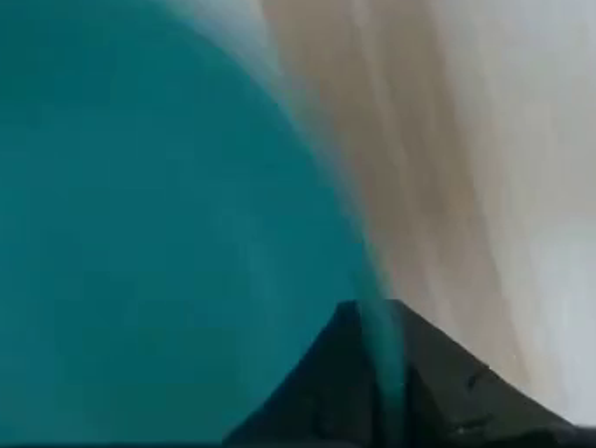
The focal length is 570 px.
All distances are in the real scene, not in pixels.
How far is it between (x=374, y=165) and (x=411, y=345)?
0.059 metres

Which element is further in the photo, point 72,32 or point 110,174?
point 110,174

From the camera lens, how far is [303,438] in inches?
2.28

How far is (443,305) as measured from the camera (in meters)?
0.140

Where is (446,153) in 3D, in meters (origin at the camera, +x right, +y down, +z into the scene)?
(0.033, -0.016, 0.128)

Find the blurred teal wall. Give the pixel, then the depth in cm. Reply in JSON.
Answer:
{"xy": [46, 207], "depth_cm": 13.9}

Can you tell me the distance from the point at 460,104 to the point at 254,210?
5.1 cm

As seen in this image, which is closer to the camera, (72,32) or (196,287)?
(72,32)

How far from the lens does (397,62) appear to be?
0.124m

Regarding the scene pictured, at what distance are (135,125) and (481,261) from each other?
86 millimetres

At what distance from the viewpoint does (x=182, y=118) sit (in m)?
0.124

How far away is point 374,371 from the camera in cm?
7.8

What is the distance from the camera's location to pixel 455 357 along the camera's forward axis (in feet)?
0.259

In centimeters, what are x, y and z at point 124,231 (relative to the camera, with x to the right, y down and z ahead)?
(-4.2, 0.2, 13.8)

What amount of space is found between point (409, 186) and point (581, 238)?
0.040 meters

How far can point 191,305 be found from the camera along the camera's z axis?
0.137 metres

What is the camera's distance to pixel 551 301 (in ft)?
0.431
